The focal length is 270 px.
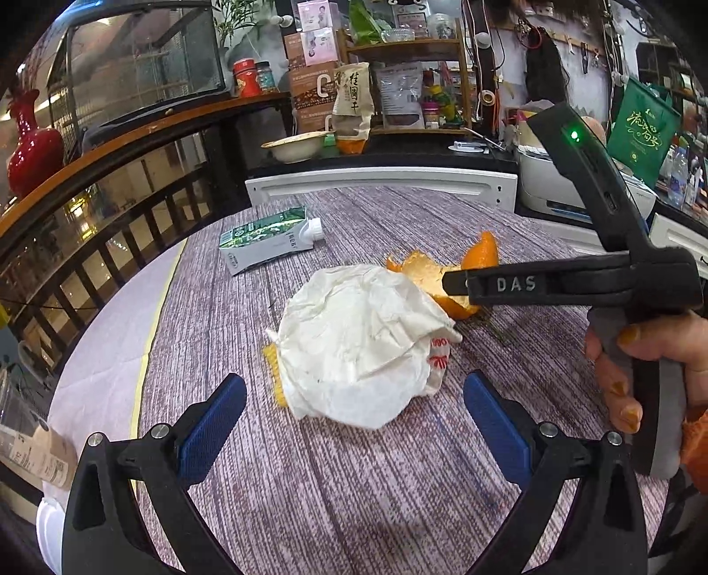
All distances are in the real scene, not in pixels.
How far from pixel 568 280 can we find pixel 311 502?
18.0cm

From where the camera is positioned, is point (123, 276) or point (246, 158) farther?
point (246, 158)

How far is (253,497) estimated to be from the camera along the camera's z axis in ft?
0.430

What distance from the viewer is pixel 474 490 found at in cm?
11.9

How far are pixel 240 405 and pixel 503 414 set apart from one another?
102 mm

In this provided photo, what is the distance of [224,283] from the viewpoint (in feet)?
1.064

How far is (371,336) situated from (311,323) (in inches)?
1.85

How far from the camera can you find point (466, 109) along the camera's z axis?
0.575 metres

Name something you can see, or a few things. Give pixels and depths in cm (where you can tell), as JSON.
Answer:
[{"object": "peel", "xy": [443, 270]}, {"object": "printer", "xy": [553, 186], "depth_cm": 46.3}, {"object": "bowl", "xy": [294, 146], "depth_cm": 65.3}, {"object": "wooden railing", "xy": [89, 248]}, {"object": "purple striped tablecloth", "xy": [310, 487], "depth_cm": 13.7}, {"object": "crumpled white paper wrapper", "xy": [359, 345], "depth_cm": 16.4}]

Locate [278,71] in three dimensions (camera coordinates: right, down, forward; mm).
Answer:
(-303, -890, 768)

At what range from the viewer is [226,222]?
50.1cm

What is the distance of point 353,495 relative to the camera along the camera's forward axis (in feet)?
0.428

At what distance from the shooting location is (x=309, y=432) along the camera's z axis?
0.167m

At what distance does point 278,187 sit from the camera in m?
0.747

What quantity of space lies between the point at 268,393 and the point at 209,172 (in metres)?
1.434

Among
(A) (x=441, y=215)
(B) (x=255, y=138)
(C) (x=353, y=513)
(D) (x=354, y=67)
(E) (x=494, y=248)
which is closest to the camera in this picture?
(C) (x=353, y=513)

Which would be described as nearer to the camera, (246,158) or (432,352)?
(432,352)

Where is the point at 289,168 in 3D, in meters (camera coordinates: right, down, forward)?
(-0.190, -0.372, 0.709)
